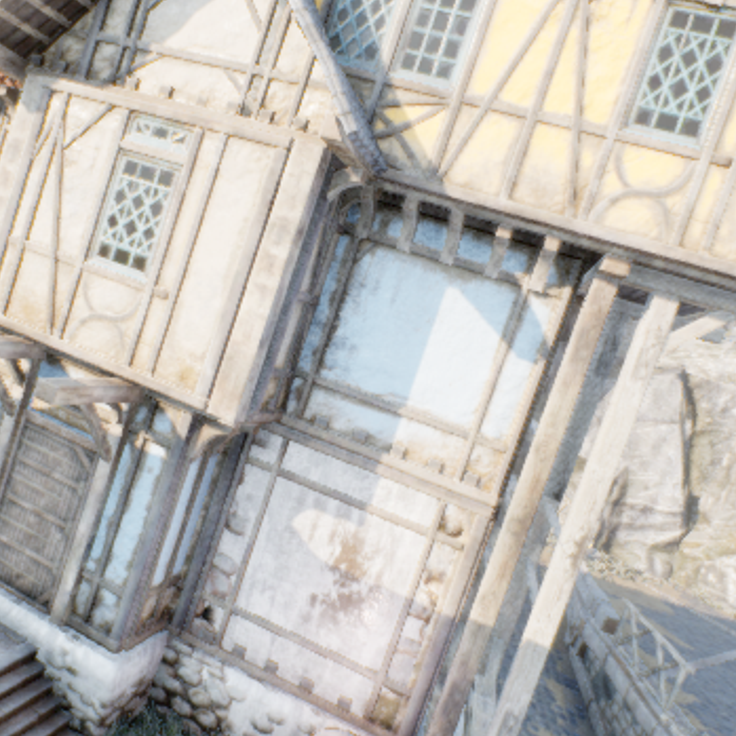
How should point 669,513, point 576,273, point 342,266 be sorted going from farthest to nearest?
point 669,513
point 342,266
point 576,273

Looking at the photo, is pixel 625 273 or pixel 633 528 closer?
pixel 625 273

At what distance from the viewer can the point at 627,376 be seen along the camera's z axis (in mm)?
7246

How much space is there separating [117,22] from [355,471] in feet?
19.8

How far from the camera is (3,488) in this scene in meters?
7.92

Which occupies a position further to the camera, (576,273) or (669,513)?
(669,513)

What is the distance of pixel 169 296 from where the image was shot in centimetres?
720

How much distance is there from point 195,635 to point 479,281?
5521mm

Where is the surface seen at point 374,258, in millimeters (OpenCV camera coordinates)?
(49, -1288, 7902)

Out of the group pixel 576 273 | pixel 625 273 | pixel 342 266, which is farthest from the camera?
pixel 342 266

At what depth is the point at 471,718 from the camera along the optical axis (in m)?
9.34

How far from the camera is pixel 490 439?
7648mm

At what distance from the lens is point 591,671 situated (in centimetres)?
1685

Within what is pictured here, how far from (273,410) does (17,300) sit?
337 cm

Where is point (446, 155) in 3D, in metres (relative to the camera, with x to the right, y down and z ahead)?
(0.80, -2.25, 7.16)

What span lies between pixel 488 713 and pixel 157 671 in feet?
14.4

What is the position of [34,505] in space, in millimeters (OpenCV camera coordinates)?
(-4003, 1639, 7820)

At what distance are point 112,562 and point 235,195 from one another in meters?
4.37

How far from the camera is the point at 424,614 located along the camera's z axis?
7826 millimetres

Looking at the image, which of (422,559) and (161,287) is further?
(422,559)

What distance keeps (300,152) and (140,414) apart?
340 centimetres

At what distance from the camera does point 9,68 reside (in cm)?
781

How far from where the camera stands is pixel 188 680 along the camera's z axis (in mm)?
8127
